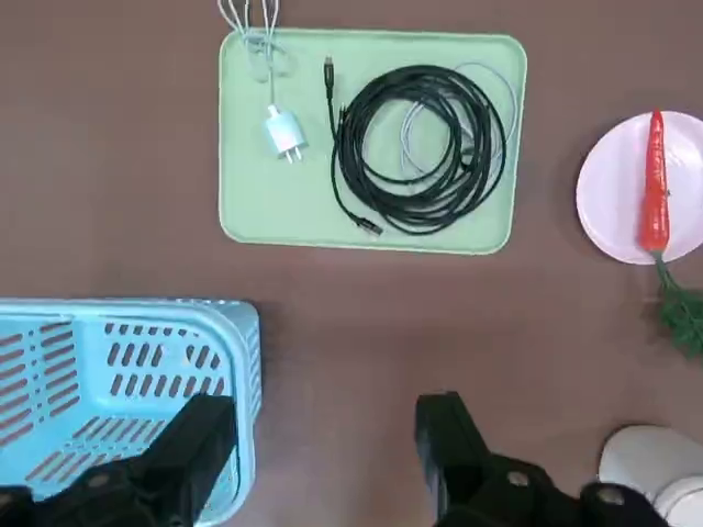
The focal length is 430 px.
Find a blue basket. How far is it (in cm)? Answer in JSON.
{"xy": [99, 372], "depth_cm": 61.0}
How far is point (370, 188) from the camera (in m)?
0.538
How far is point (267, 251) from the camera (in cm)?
56.9
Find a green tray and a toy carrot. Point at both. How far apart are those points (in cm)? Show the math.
Green tray: pixel (275, 202), depth ~ 55.8 cm
Toy carrot: pixel (682, 306), depth ~ 55.0 cm
Difference in the image plane ~ 55.0 cm
Depth difference = 55.8 - 55.0 = 0.8 cm
Straight-line distance = sqrt(difference in the image plane**2 + depth difference**2) = sqrt(55.0**2 + 0.8**2) = 55.0 cm
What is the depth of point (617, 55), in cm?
50.7
